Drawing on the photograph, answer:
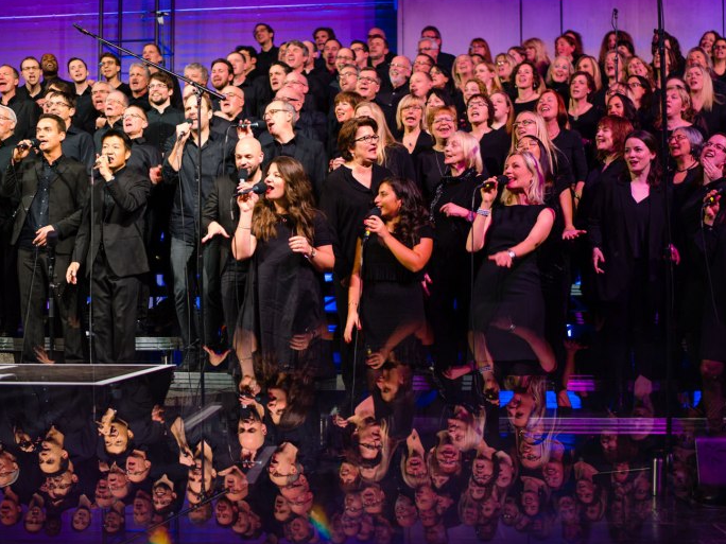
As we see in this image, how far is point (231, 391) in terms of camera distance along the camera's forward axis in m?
4.06

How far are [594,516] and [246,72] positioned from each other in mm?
5705

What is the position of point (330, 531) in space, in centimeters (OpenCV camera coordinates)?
(-7, 58, 217)

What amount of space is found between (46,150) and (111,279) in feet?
2.60

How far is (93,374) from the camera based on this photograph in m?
4.58

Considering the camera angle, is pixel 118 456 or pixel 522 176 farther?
pixel 522 176

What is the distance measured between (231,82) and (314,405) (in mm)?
3997

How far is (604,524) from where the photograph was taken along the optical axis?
2226mm

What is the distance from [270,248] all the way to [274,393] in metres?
0.87

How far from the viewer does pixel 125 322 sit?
508 cm

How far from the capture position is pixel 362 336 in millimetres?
4567

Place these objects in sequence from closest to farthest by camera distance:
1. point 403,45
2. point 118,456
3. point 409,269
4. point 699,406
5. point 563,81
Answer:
1. point 118,456
2. point 699,406
3. point 409,269
4. point 563,81
5. point 403,45

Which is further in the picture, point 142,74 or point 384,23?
point 384,23

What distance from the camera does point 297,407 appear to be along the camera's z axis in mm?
3663

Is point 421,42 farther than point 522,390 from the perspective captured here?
Yes

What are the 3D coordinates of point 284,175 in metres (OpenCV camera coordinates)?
(-0.37, -0.46, 4.60)

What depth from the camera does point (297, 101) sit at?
583cm

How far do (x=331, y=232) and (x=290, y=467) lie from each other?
78.8 inches

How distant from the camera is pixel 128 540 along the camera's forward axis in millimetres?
2122

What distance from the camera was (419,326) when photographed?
15.2 ft

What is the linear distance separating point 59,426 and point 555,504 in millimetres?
1852

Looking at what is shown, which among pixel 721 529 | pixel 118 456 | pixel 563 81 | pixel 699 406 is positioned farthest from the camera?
pixel 563 81

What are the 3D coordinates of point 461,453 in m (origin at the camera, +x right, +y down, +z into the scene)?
(0.29, 0.54, 2.91)
